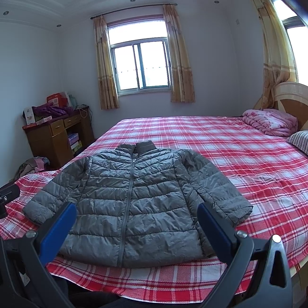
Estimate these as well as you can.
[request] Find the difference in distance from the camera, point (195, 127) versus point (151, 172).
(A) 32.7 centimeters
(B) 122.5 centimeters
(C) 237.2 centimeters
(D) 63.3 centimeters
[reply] (D)
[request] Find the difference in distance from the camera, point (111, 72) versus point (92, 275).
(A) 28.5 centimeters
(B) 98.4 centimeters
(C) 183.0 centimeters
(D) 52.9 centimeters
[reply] (C)
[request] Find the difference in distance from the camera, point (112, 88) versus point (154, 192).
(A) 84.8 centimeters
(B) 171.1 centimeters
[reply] (B)
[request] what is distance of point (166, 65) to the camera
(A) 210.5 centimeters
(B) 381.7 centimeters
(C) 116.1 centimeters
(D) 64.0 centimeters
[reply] (A)
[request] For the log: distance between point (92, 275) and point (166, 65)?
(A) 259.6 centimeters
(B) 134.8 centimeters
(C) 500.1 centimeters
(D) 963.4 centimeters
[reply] (A)
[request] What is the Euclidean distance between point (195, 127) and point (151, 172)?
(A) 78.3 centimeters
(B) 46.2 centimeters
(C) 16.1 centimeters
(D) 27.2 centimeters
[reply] (A)
